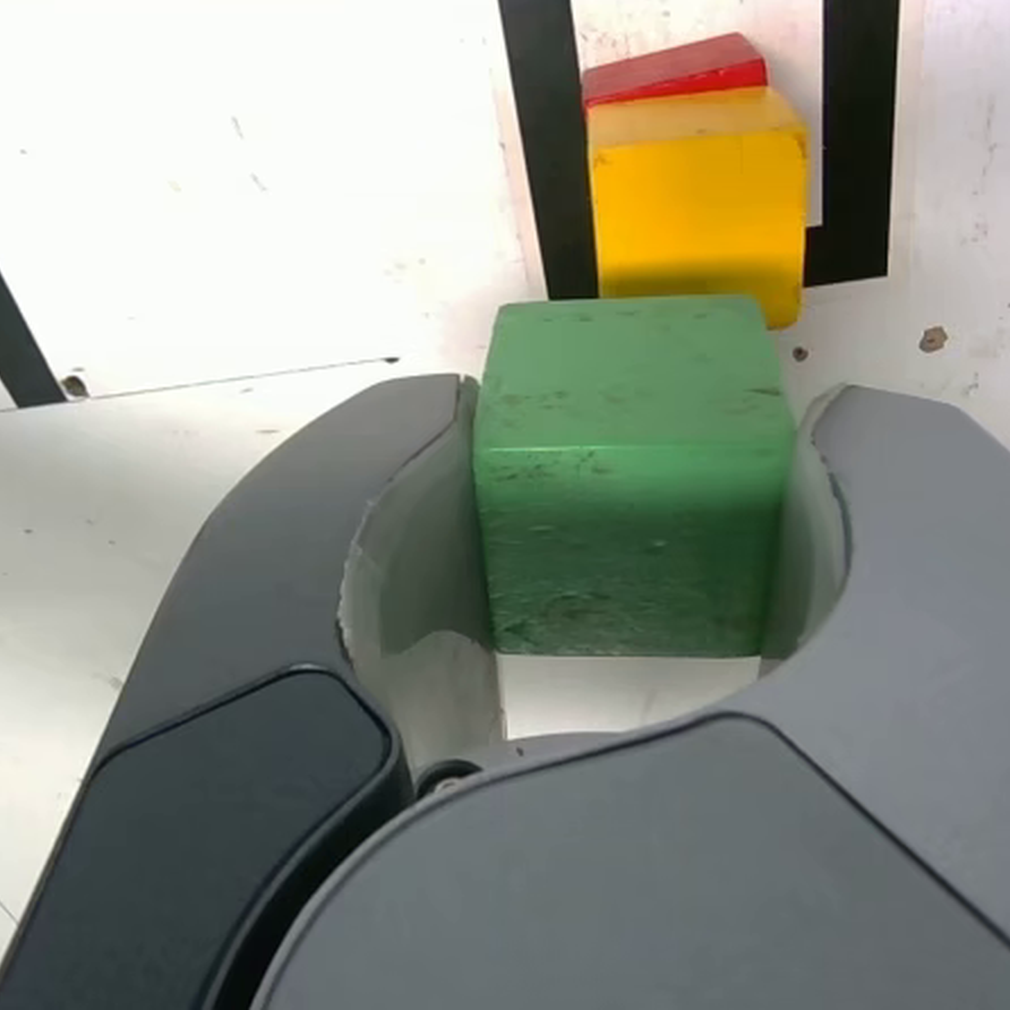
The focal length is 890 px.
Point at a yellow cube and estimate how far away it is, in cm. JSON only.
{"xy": [698, 177], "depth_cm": 16.4}
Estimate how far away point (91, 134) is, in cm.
25.2
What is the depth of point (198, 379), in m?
0.294
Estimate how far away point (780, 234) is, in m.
0.167
